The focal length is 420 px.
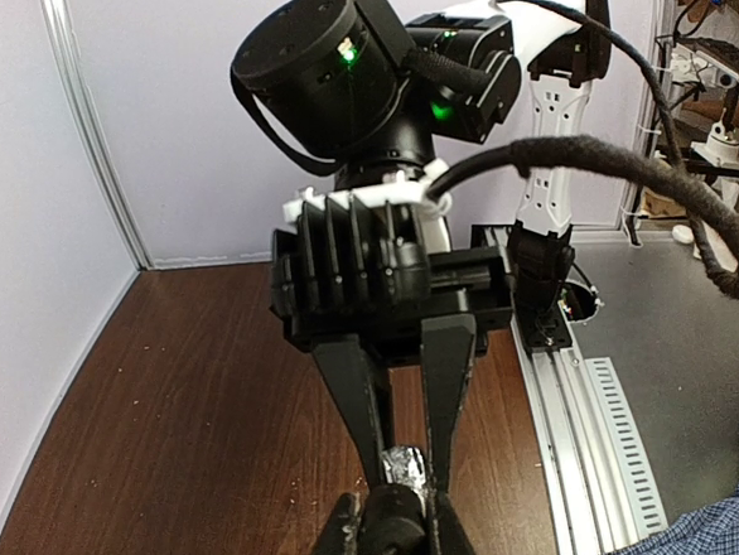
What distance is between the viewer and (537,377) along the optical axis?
505 millimetres

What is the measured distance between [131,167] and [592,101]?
860 millimetres

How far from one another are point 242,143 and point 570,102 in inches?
20.93

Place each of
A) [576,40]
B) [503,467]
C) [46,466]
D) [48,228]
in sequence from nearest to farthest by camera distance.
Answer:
[576,40] → [503,467] → [46,466] → [48,228]

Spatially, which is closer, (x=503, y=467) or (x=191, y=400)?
(x=503, y=467)

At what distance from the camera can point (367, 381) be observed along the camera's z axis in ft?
0.508

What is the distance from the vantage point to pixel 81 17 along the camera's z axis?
550 millimetres

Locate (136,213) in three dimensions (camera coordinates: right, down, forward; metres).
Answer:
(-0.491, -0.137, 0.800)

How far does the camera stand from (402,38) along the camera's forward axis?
0.180m

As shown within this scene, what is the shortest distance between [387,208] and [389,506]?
0.220 ft

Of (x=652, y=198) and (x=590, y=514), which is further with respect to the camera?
(x=652, y=198)

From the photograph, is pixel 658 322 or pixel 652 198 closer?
pixel 658 322

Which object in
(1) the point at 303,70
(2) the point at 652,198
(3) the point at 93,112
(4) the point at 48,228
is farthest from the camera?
(2) the point at 652,198

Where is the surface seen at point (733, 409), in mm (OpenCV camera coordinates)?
(482, 171, 399)

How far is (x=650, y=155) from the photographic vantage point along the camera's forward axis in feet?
2.052

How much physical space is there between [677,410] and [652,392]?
4.3 centimetres

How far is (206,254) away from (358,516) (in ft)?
2.745

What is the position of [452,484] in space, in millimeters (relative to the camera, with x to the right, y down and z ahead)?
(87, 221, 409)

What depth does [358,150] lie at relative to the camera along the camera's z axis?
19.0 centimetres

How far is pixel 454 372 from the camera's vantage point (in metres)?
0.149

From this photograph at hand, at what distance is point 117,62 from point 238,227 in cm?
40.1

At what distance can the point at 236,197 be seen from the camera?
2.494 feet

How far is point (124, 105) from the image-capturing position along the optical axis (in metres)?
0.660
